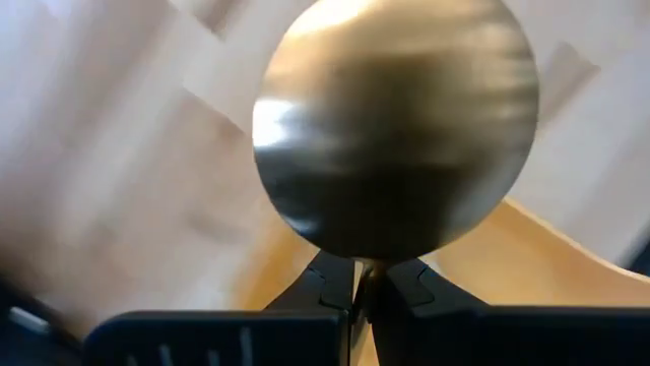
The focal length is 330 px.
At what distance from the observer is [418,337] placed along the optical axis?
0.06 meters

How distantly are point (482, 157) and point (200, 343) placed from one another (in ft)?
0.18

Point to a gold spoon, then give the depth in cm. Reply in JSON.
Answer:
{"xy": [394, 132], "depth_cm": 5.9}

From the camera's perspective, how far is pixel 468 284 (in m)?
0.22

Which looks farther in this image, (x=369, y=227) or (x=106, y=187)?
(x=106, y=187)

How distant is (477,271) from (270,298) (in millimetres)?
142

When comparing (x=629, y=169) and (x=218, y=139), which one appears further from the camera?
(x=629, y=169)

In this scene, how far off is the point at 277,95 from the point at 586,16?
0.27 m

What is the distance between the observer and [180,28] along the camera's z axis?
0.659 feet

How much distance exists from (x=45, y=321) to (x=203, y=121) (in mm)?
165

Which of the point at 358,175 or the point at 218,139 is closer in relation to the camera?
the point at 358,175

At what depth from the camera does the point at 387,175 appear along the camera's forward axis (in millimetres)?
61

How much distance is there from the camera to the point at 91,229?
0.21m

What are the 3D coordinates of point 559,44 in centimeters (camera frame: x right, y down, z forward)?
(16.0, -9.7, 22.4)

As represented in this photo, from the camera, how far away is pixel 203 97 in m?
0.21

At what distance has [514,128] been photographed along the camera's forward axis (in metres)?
0.06

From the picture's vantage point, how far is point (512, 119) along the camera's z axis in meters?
0.06

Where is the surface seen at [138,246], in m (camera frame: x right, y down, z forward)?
(-0.122, 0.039, 0.212)
